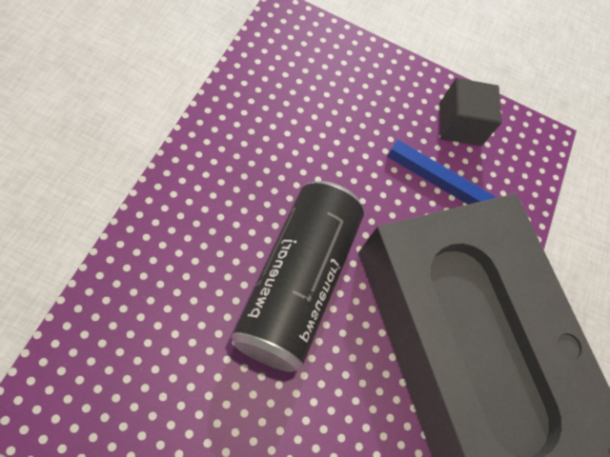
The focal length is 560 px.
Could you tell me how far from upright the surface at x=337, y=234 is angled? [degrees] about 62 degrees
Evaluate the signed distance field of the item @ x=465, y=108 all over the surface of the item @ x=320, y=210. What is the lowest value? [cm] about 12.3cm
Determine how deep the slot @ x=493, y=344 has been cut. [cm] about 1.5cm
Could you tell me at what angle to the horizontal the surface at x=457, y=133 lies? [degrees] about 90 degrees
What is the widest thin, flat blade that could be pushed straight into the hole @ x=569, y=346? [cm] about 1.9cm
